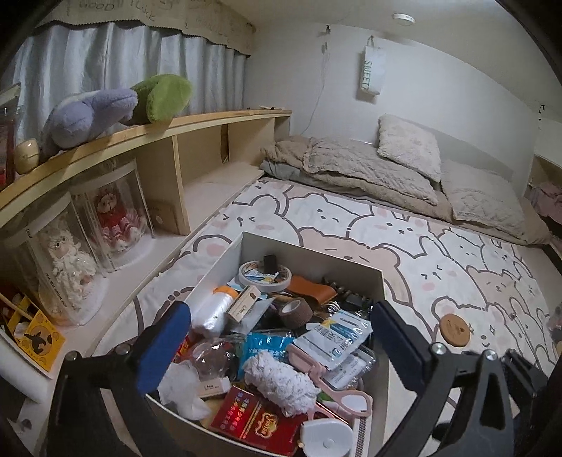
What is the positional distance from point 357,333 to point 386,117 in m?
1.220

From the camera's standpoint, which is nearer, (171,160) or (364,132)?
(171,160)

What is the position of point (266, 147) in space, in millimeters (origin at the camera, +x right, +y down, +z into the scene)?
(-58, -429, 929)

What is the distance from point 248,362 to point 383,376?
0.159m

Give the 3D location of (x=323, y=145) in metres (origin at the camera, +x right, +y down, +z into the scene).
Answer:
(0.207, -0.450, 0.927)

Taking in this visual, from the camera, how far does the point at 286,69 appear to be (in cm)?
101.4

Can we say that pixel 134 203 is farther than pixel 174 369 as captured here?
Yes

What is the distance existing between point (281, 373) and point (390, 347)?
0.451 feet

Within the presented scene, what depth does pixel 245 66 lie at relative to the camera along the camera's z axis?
104.1 centimetres

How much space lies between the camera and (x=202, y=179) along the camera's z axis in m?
0.845

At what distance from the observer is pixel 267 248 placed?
0.385 metres

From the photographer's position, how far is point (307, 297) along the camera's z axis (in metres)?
0.302

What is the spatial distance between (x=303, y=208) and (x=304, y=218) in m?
0.066

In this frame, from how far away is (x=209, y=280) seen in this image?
0.296 meters

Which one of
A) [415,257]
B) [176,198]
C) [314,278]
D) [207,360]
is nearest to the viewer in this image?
[207,360]

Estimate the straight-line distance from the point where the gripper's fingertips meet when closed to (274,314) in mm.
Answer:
162

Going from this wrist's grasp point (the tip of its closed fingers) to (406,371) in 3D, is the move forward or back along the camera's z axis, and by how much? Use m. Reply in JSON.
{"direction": "back", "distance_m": 0.068}

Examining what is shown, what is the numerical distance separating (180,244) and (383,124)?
3.800 feet

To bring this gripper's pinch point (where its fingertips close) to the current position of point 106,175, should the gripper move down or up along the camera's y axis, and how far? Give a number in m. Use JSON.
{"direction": "up", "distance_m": 0.156}

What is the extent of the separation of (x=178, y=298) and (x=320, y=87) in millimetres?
1298

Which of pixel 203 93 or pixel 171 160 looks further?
pixel 203 93

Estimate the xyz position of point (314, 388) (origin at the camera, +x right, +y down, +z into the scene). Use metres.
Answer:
(0.036, 0.149, 0.179)

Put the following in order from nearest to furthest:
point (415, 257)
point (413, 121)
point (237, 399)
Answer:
point (237, 399) < point (415, 257) < point (413, 121)

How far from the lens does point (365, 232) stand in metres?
0.668

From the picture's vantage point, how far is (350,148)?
2.999 feet

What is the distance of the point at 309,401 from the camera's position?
165 mm

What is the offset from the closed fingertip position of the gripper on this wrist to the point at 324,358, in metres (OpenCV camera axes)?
(0.052, 0.099, 0.086)
